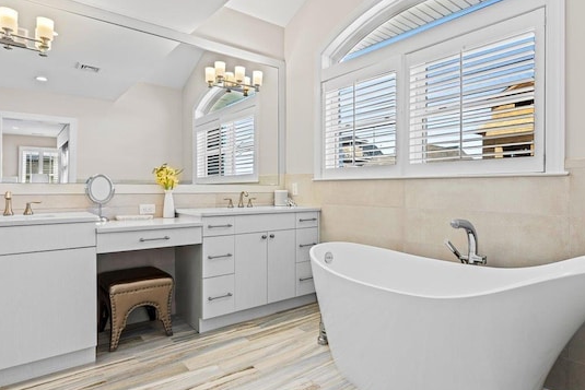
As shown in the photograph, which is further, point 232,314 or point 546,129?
point 232,314

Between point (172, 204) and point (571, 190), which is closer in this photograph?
point (571, 190)

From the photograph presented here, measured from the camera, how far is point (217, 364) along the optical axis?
215cm

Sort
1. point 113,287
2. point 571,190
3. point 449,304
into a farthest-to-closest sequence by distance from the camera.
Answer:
1. point 113,287
2. point 571,190
3. point 449,304

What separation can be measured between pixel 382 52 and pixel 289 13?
130cm

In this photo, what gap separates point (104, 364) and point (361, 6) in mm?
3177

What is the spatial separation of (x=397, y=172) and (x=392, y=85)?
26.2 inches

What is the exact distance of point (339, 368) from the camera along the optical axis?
1.94m

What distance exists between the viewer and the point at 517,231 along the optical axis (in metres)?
2.04

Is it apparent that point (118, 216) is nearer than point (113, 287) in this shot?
No

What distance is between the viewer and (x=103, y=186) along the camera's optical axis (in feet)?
8.72

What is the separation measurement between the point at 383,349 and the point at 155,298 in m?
1.56

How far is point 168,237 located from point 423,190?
179 centimetres

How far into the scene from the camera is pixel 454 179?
2.35 metres

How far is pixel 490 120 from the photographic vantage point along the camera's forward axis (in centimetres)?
219

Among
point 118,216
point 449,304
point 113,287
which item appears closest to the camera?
point 449,304

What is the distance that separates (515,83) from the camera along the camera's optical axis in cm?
207

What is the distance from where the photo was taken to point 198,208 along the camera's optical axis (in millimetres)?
3196

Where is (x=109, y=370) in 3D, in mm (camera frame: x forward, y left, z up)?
(2063, 1042, -1005)

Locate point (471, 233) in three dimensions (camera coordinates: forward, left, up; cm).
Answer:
(206, -102, -22)

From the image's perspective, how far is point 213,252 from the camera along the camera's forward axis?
2.64 m

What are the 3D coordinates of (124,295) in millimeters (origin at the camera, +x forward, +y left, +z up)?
(2309, 1074, -643)

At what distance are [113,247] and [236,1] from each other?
2482 millimetres
